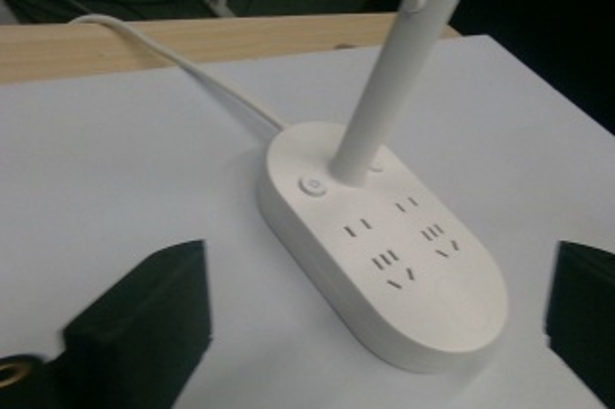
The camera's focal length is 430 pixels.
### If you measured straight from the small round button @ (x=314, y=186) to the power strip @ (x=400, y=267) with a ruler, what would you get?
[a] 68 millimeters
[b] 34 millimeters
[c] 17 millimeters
a

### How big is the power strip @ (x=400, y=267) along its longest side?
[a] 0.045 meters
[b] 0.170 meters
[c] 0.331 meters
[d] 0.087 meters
b

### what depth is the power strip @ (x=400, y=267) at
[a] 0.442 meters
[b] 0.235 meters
b

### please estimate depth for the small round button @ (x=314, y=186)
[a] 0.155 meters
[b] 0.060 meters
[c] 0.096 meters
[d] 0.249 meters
d

